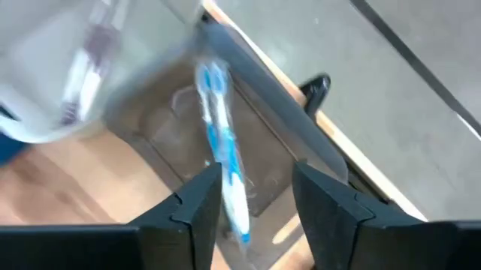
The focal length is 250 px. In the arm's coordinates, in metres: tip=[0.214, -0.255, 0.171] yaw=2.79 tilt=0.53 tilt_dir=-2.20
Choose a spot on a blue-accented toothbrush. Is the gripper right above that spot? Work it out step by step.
Blue-accented toothbrush: at (225, 150)
Where the gripper would land: (228, 171)
Error right in the picture ~ -0.003 m
Error up in the picture ~ 0.021 m
Picture right, in the arm's axes = (cos(yaw), sin(yaw)) = (cos(2.79), sin(2.79)) = (-0.939, 0.344)
Picture up, in the arm's axes = (-sin(yaw), cos(yaw)) = (-0.344, -0.939)
Move = error right * picture right + error up * picture up = -0.003 * (-0.939, 0.344) + 0.021 * (-0.344, -0.939) = (-0.004, -0.021) m
Goal = tip + move = (0.214, -0.255) + (-0.004, -0.021) = (0.210, -0.276) m
Distance to move = sqrt((-0.004)**2 + (-0.021)**2) = 0.021 m
Lined up (within 0.02 m)? 0.021 >= 0.02, so no
